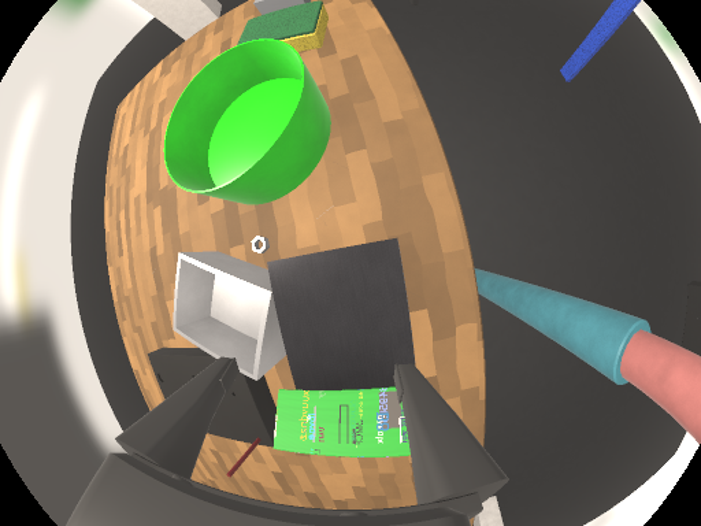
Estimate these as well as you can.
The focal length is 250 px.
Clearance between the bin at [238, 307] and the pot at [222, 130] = 6 cm
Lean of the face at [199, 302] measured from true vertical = 0 deg
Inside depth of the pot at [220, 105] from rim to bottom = 7 cm
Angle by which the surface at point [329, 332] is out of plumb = 90 deg
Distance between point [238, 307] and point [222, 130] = 21 cm
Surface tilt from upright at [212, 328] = 0 deg
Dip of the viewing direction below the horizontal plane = 78 deg
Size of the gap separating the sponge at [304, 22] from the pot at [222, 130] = 5 cm
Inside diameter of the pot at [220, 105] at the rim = 16 cm
